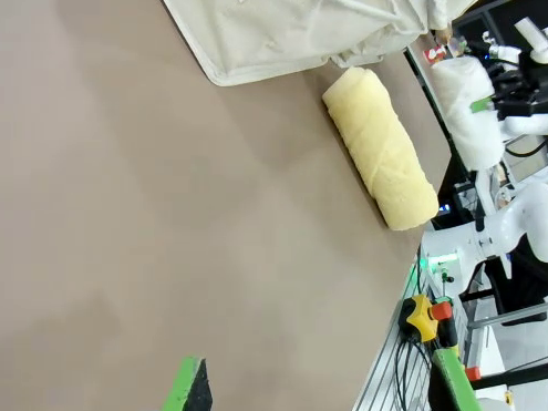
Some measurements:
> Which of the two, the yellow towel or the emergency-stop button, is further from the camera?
the emergency-stop button
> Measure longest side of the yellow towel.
8.7 inches
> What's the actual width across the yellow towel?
3.2 inches
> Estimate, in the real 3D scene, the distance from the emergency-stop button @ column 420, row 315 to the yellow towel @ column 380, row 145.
17.5 inches
